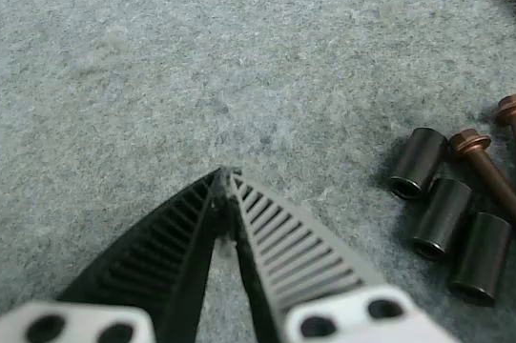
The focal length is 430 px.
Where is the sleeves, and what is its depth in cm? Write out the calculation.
Position in the image: (443, 214)
Edges: (426, 254), (458, 180)
Span in the image = √((458 - 426)² + (254 - 180)²) = 81 px
True span ≈ 3.6 cm
Distance from the camera = focal length × true span / span in the image = 430 × 3.6 / 81 = 19.1 cm
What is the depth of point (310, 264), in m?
0.090
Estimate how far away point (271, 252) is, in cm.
9.5
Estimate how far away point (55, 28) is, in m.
0.354
